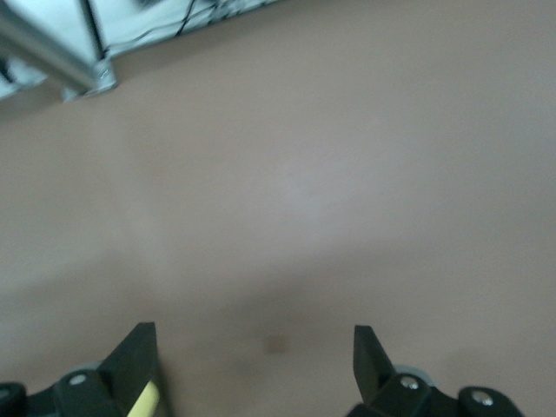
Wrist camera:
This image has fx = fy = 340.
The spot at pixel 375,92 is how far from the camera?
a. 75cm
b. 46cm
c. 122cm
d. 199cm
b
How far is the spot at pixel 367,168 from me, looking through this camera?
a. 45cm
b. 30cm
a
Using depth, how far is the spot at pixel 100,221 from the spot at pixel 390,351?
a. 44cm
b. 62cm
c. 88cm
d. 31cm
a
